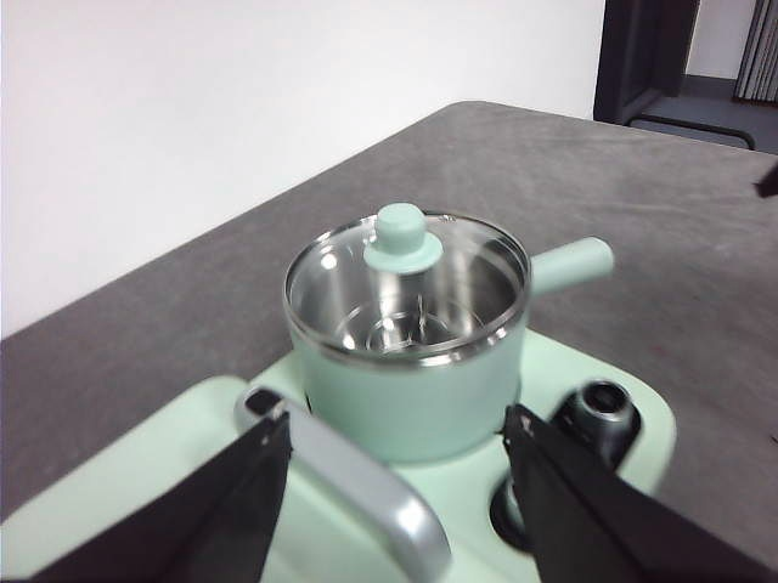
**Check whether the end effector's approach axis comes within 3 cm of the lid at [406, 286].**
no

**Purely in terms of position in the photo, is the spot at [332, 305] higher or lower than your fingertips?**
higher

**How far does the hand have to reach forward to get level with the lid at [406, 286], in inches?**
approximately 8.9 in

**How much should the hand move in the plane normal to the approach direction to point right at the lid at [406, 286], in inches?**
right 0.2 in and down 1.9 in

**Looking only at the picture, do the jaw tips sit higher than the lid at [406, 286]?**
no

